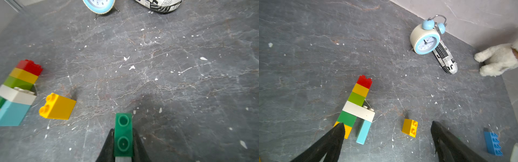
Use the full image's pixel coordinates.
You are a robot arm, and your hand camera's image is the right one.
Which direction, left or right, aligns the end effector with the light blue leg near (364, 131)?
Left
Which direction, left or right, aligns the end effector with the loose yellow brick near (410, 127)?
Right
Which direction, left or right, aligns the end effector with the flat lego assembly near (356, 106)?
Left
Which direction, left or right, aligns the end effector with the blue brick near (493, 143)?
Right
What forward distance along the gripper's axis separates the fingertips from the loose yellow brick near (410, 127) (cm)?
About 7.5cm
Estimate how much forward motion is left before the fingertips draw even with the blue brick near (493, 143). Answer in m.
About 0.115m
